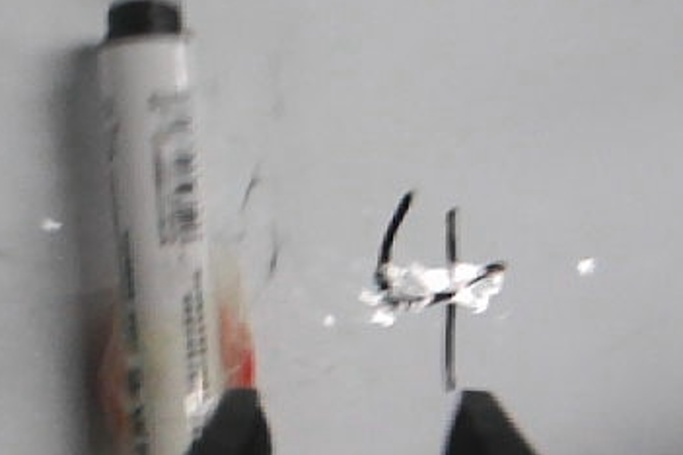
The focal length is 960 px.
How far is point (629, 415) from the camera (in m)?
0.268
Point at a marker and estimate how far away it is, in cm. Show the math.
Location: (174, 380)
Edges: (118, 240), (205, 233)
Size in the image = sqrt((205 - 118)^2 + (240 - 233)^2) = 87 px
Real size ≈ 1.5 cm
Depth = focal length * real size / size in the image = 960 * 1.5 / 87 = 16.6 cm
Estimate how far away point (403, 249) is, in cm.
22.3
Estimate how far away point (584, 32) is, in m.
0.249
